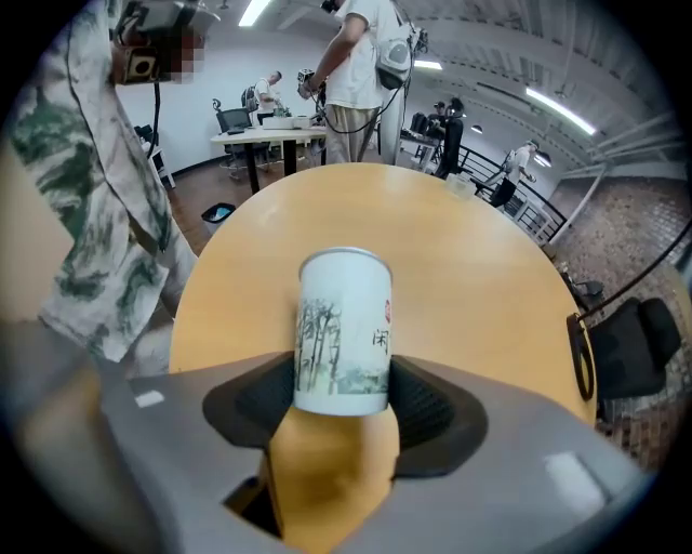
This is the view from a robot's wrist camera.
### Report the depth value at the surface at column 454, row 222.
Approximately 31 centimeters.

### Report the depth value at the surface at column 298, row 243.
Approximately 20 centimeters.

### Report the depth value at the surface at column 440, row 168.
Approximately 116 centimeters.

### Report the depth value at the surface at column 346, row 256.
Approximately 9 centimeters.

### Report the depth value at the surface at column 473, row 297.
Approximately 19 centimeters.

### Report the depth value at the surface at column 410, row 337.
Approximately 14 centimeters.

